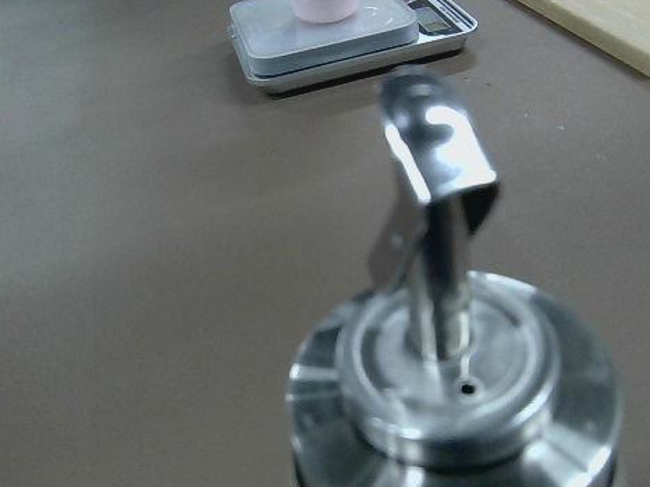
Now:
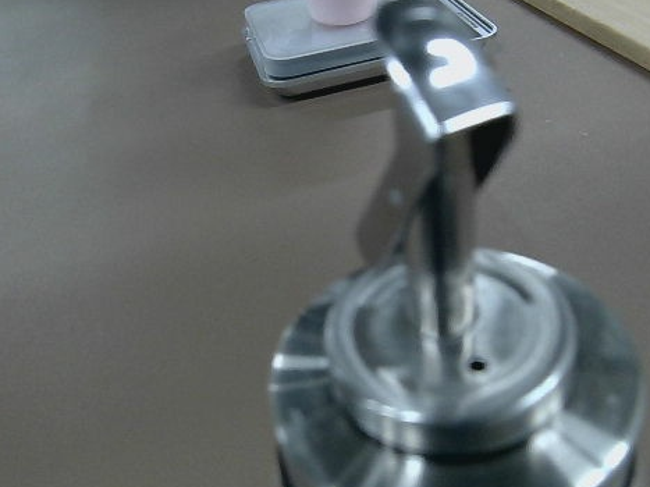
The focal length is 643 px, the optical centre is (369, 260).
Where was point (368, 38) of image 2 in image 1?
[349, 36]
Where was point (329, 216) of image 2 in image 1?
[313, 212]
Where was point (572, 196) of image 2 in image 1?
[548, 190]
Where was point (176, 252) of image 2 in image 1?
[165, 250]
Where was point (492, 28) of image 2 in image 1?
[472, 23]
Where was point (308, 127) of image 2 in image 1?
[293, 124]
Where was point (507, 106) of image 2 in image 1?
moved
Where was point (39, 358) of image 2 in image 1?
[34, 355]
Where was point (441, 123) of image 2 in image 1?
moved
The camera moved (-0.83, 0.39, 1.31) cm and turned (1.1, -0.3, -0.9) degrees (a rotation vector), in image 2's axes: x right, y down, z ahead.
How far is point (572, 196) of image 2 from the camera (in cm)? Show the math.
Match in image 1: (548, 190)
Lens distortion: small
With the camera's turn undone = (548, 190) rotated by (-1.1, 0.3, 0.9) degrees = (552, 205)
Parallax in x = 552 - 572 = -20 px
Pixels from centre = 552 - 369 = 183 px
Depth = (focal length * move right - pixels from centre * move ahead) / parallax = (643 * (-0.83) - 183 * 1.31) / (-20) = (-533.69 - 239.73) / (-20) = -773.42 / (-20) = 38.7 cm
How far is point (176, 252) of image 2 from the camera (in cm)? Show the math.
Match in image 1: (165, 250)
Lens distortion: small
With the camera's turn undone = (165, 250) rotated by (-1.1, 0.3, 0.9) degrees = (169, 259)
Parallax in x = 169 - 176 = -7 px, too small to triangulate
Depth ~ 38.7 cm
